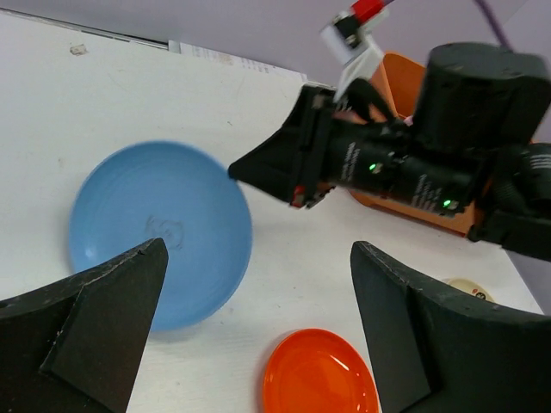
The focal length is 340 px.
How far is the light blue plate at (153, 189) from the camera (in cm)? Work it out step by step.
Actual size ≈ 19.5 cm
Edges: (91, 175), (238, 286)
Size in pixels = √((238 − 91)² + (286 − 175)²) = 184 px
Distance = focal length × actual size ÷ size in pixels = 340 × 19.5 ÷ 184 = 36.0 cm
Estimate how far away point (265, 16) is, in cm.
67.3
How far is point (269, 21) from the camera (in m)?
0.682
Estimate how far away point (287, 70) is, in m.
0.776
